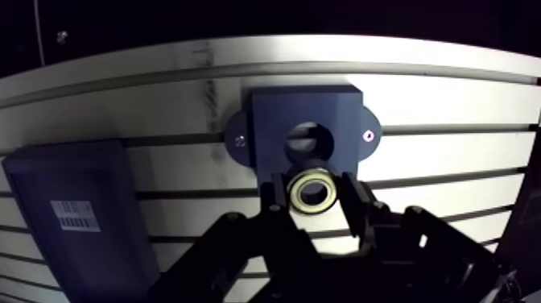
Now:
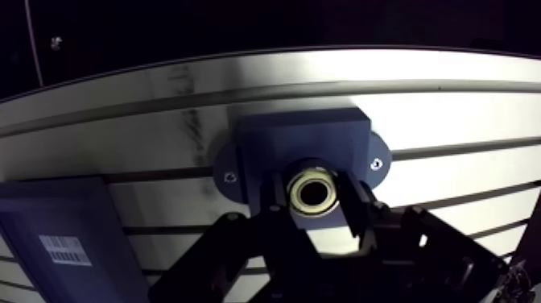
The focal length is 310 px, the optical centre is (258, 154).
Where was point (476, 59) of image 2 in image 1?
[457, 49]
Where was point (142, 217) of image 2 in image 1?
[154, 181]
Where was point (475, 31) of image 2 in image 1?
[457, 25]
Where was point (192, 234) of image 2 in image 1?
[201, 199]
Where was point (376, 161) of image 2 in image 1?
[368, 133]
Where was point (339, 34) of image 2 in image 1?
[338, 22]
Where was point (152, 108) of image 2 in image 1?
[174, 78]
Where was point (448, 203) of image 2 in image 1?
[432, 181]
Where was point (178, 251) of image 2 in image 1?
[186, 216]
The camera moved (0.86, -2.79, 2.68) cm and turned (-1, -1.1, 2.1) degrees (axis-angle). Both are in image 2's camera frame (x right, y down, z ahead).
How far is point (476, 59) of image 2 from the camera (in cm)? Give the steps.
Same point in image 1: (457, 49)
Lens distortion: too large to triangulate
Depth by eye ≈ 17.0 cm
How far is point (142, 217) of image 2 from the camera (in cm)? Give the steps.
Same point in image 1: (154, 181)
Lens distortion: too large to triangulate
Depth by eye ≈ 22.6 cm
